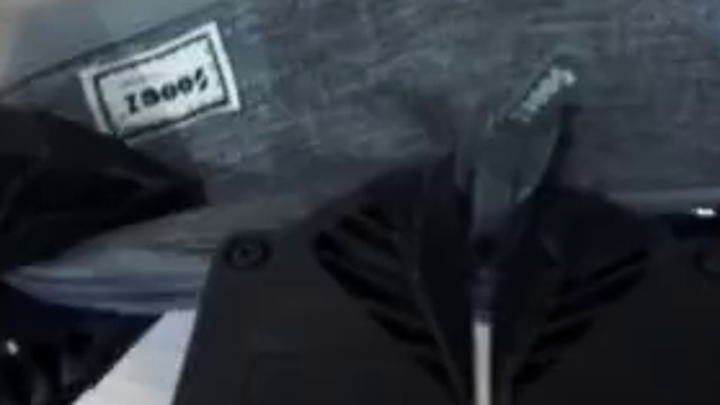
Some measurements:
- What's the range from the camera to the surface at x=290, y=166?
- Around 0.23 metres.
- Could you estimate how far the surface at x=50, y=344 is from the camera?
- Looks like 0.22 metres.
- The surface at x=411, y=65 — depth?
- Estimated at 0.22 metres.
- Check whether the distance from the camera to the surface at x=571, y=174 is below 0.5 metres.
- Yes
- Distance of the surface at x=153, y=34 from the lens?
- Maybe 0.22 metres.
- How far off is the surface at x=437, y=65 from whoever took this picture?
- Estimated at 0.22 metres.
- What depth would a depth sensor at the camera report for the surface at x=78, y=42?
- Close to 0.23 metres.
- Estimate the distance that separates the surface at x=437, y=65 and the surface at x=50, y=344.
- The distance is about 0.10 metres.
